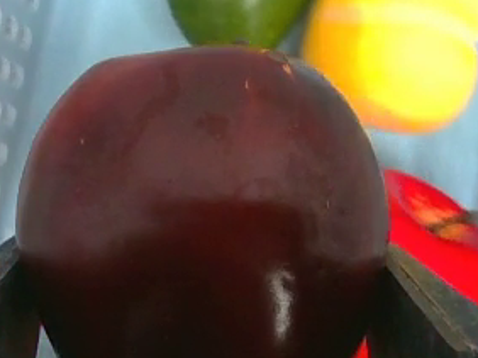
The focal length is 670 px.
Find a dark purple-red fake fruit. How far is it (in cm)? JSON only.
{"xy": [202, 214], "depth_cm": 10.4}
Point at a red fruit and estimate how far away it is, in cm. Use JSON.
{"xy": [433, 228], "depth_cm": 21.1}
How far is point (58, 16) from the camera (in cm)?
26.7
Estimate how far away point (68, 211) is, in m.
0.111
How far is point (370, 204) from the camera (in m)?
0.116
